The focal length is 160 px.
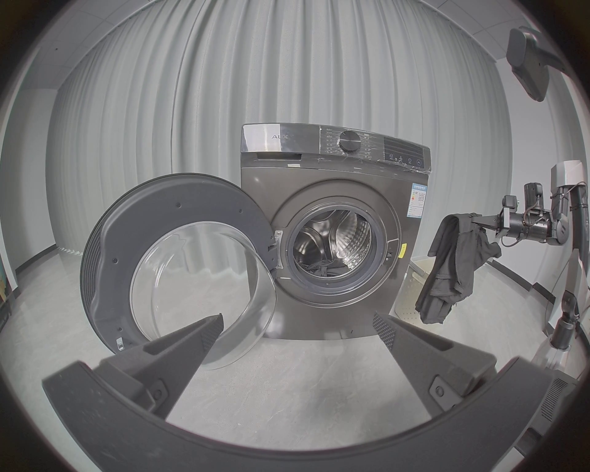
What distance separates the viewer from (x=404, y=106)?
759 mm

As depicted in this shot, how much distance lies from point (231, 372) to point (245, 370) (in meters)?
0.060

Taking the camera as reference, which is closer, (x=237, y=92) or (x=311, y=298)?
(x=311, y=298)

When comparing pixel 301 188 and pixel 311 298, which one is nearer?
pixel 301 188

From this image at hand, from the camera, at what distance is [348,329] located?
0.626 meters

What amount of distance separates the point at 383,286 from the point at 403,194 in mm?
343

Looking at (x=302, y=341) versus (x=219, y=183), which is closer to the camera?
(x=219, y=183)

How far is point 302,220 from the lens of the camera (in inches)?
18.38

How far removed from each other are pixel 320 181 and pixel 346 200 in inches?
3.80

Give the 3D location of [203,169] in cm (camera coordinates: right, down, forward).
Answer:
(-57.6, -41.8, 87.9)

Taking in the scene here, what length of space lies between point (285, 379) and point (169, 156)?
1327 millimetres

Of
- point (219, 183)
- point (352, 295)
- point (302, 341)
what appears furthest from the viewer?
point (302, 341)

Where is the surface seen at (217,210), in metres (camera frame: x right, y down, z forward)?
(-0.146, -0.048, 0.281)

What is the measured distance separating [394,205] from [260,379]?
785 millimetres

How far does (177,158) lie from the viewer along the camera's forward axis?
794 mm

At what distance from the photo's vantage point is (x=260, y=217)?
1.247 ft

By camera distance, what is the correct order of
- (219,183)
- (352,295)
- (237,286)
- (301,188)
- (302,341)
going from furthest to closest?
(302,341), (352,295), (301,188), (237,286), (219,183)

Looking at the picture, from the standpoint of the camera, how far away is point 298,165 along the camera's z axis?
0.409 metres

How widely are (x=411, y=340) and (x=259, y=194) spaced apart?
44.6 cm

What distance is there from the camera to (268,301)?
35.1cm

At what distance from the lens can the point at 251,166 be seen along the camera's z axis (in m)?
0.413

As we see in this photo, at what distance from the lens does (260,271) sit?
36.0 centimetres

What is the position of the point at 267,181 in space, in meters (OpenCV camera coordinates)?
(-0.075, -0.151, 0.427)
